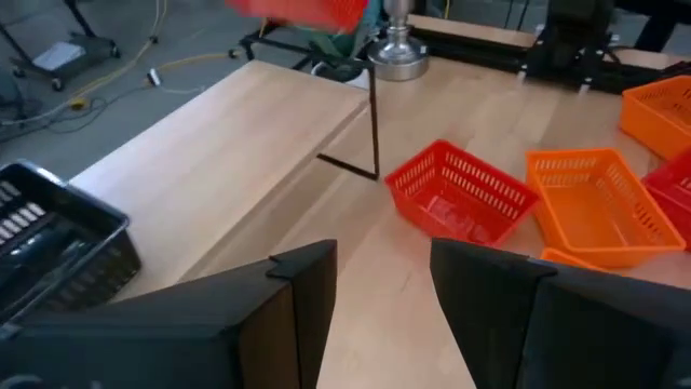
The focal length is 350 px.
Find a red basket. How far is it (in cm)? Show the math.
Pixel: (459, 198)
Edge pixels: (400, 167), (512, 229)
Apparent span = sqrt((512 - 400)**2 + (229 - 167)**2) = 128 px
Actual span ~ 16.3 cm
Distance from the camera = focal length * actual span / apparent span = 350 * 16.3 / 128 = 44.6 cm
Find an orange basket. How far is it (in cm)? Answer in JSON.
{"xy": [663, 96], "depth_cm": 54.7}
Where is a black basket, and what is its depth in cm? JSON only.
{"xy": [61, 281], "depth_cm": 20.3}
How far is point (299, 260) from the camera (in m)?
0.08
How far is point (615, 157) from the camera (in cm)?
44.8
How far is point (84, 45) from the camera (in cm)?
223.3
